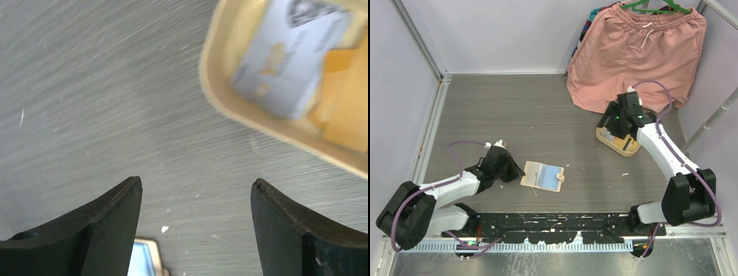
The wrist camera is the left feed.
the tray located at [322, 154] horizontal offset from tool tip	9 centimetres right.
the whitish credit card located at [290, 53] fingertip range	14 centimetres.
